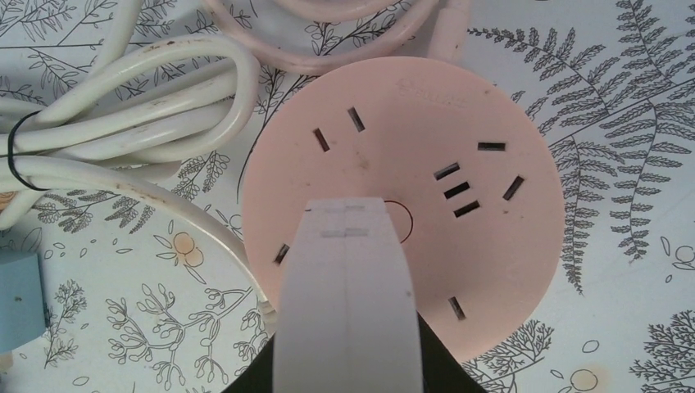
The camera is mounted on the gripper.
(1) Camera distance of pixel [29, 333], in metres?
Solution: 0.17 metres
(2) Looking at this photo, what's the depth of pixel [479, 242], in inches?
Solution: 4 inches
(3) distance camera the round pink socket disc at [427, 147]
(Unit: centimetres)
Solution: 10 centimetres
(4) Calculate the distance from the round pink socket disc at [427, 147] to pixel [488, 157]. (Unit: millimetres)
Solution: 18 millimetres
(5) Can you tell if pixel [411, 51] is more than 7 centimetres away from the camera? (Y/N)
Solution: Y
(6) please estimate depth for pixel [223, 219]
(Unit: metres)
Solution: 0.15 metres
